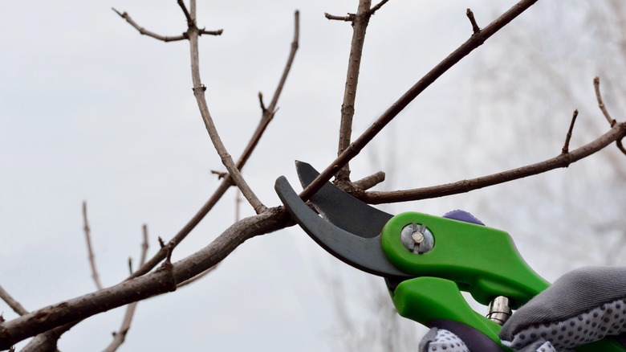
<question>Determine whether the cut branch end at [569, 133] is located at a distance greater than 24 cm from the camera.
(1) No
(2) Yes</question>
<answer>2</answer>
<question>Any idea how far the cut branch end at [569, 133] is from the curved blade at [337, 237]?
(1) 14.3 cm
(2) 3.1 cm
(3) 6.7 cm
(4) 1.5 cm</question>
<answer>1</answer>
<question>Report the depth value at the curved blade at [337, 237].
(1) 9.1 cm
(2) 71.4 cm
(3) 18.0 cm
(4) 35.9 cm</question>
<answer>4</answer>
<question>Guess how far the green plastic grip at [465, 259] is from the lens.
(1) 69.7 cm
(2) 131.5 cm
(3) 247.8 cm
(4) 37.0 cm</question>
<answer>4</answer>
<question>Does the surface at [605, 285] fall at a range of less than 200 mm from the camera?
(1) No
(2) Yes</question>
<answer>1</answer>
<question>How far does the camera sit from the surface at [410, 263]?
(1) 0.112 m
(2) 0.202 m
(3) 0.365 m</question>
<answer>3</answer>
